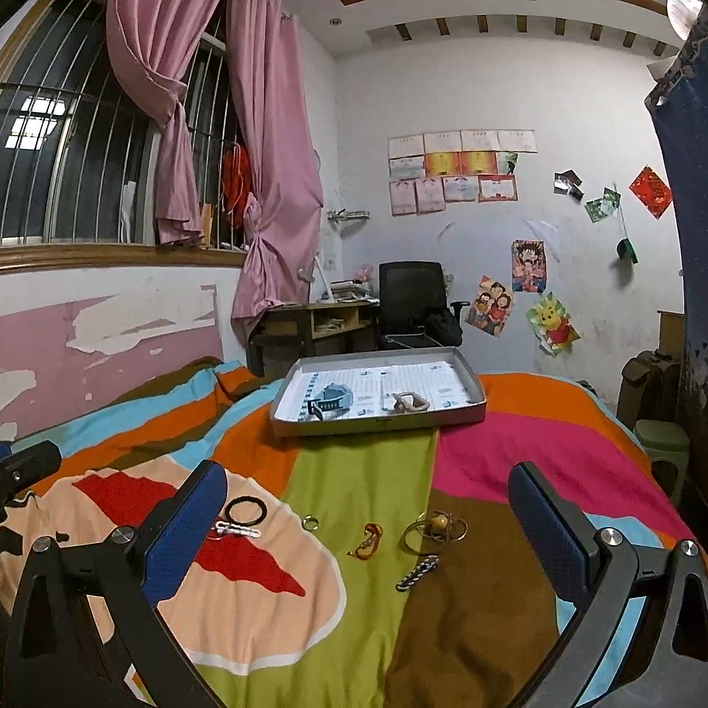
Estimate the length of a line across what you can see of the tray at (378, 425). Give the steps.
Physical size: about 37.5 cm
Opposite edges: (274, 400), (481, 384)
Size in pixels = sqrt((481 - 274)^2 + (400 - 384)^2) = 208 px
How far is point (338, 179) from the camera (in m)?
2.467
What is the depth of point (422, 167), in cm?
220.9
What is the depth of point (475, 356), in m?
2.350
